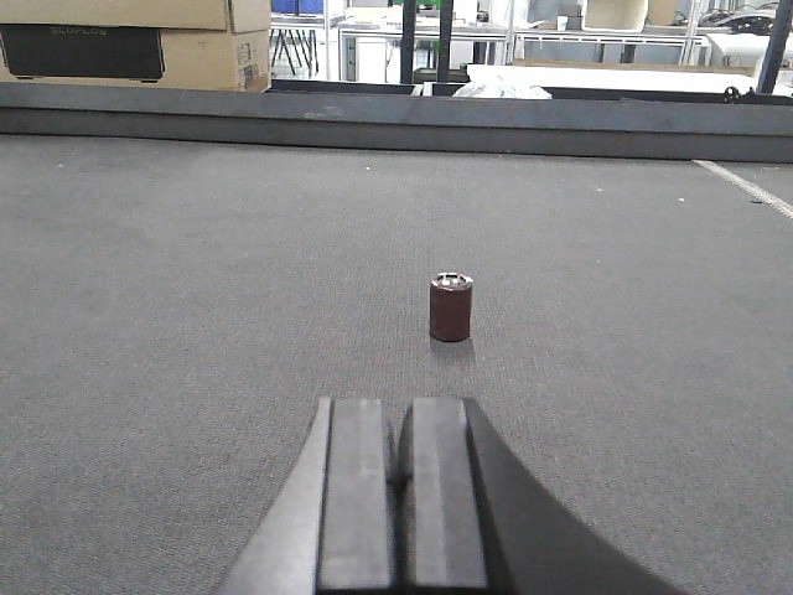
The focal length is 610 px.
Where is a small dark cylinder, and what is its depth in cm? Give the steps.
Position in the image: (451, 308)
Edge pixels: (451, 273), (451, 341)
Span in the image = 341 - 273 = 68 px
Actual span ≈ 4.8 cm
Depth = focal length · actual span / span in the image = 610 · 4.8 / 68 = 43.1 cm
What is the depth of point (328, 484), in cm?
8.9
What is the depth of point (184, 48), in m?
0.94
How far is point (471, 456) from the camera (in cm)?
9.4
